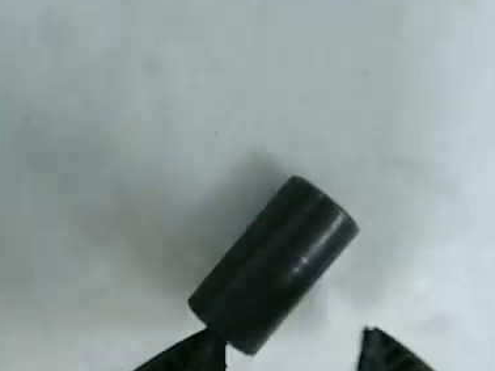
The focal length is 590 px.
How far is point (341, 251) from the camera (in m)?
0.117
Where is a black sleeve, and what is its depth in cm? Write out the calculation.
Position in the image: (273, 264)
Edges: (214, 332), (329, 198)
Size in the image = √((329 − 214)² + (332 − 198)²) = 177 px
Actual size ≈ 3.4 cm
Depth = focal length × actual size ÷ size in the image = 590 × 3.4 ÷ 177 = 11.3 cm
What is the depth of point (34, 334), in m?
0.125
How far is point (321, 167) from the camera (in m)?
0.122
